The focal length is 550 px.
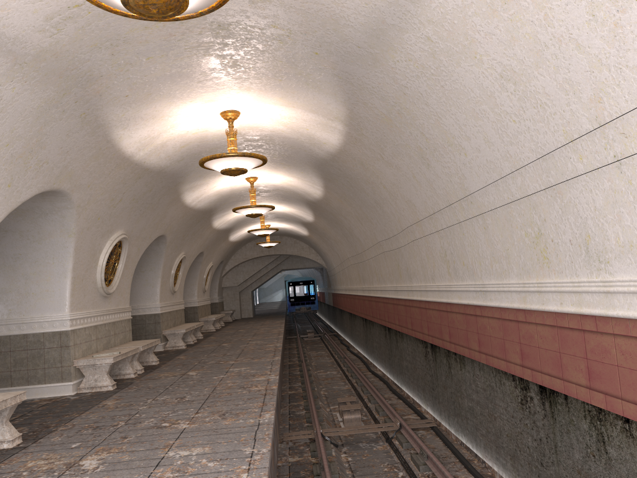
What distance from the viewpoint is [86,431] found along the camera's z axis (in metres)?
5.89

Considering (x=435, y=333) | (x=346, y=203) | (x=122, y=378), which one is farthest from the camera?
(x=346, y=203)

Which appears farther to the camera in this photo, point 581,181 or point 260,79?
point 260,79

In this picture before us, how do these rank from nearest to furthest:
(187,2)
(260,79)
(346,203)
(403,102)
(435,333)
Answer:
(187,2) < (403,102) < (260,79) < (435,333) < (346,203)

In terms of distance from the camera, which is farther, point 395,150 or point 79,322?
point 79,322

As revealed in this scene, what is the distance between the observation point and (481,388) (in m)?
6.88

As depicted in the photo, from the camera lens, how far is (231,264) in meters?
27.1

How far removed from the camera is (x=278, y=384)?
809cm

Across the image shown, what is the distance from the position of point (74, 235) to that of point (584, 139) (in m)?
7.16

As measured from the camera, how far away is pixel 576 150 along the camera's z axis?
3773 millimetres

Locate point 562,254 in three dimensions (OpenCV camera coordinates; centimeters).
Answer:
(193, 12, 436)

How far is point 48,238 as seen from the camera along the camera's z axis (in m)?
8.25

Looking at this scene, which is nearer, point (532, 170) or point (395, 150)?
point (532, 170)

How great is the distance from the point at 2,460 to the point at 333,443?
4.63 meters

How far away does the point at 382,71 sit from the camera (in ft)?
18.2

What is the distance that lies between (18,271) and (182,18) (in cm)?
624

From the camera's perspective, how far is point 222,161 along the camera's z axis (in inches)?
308

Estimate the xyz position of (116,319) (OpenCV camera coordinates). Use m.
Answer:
(-3.94, 1.57, 10.76)

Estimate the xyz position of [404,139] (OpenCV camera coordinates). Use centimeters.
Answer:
(104, -120, 667)

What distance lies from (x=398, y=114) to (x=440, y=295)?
116 inches

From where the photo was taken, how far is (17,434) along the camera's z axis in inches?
219

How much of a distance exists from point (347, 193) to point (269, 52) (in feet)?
18.2

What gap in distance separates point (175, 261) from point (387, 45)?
1186 centimetres
